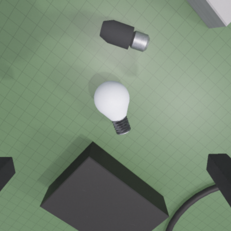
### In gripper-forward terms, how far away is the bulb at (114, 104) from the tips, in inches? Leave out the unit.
2.6

